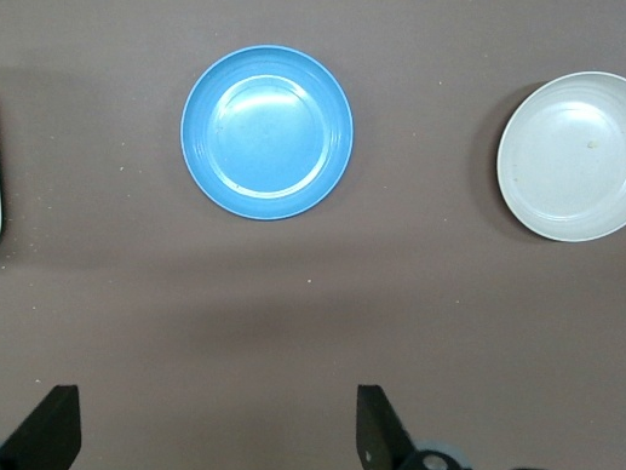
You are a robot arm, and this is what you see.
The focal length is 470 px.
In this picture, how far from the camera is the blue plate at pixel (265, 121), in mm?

557

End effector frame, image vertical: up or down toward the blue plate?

up

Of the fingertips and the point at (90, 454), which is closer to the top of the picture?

the fingertips

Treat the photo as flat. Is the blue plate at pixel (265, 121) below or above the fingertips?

above

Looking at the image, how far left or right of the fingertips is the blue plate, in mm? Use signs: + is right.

29

